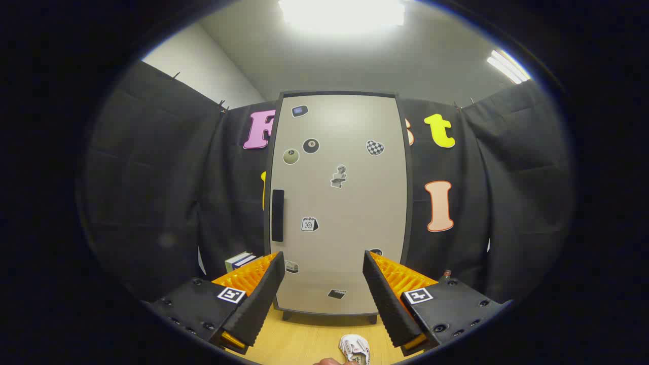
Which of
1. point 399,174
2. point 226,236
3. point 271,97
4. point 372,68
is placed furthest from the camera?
point 271,97

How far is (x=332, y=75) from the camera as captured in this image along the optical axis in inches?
78.52

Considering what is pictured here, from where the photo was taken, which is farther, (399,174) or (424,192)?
(424,192)

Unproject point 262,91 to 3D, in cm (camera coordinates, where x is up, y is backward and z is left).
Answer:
(201.5, -231.7, 120.1)

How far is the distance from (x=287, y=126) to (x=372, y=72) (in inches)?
93.16

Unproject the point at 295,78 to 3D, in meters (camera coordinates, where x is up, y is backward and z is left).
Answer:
(2.044, -2.060, 0.544)

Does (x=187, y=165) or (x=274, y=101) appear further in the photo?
(x=274, y=101)

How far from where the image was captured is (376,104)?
16.43 inches

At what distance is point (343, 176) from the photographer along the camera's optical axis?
16.01 inches

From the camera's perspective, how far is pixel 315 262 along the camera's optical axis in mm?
396

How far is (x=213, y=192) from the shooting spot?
900 mm

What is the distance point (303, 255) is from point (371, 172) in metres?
0.30

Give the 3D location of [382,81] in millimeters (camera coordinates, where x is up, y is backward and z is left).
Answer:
(1885, -1937, -816)

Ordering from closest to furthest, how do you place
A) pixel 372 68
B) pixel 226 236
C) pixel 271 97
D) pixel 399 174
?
pixel 399 174
pixel 226 236
pixel 372 68
pixel 271 97

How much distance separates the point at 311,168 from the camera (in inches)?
16.43

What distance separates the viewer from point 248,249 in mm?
839

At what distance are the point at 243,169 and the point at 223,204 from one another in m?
0.28

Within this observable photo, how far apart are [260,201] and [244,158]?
0.34 metres

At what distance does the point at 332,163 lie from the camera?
413mm

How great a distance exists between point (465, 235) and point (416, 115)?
888 mm

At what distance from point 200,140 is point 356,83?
7.681 feet

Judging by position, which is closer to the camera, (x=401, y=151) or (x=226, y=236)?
(x=401, y=151)

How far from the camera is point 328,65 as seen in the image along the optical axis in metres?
1.78
